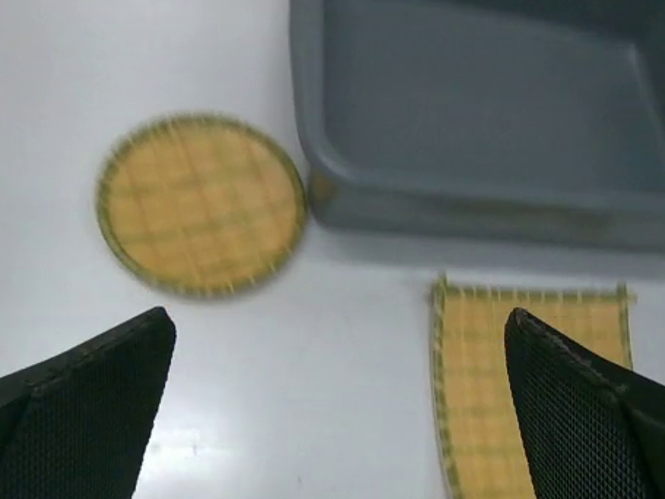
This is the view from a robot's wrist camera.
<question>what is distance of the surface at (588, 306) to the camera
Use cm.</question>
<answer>57.2 cm.</answer>
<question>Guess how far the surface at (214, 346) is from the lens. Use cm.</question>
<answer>47.6 cm.</answer>
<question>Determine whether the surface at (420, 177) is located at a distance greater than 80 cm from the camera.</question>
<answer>No.</answer>
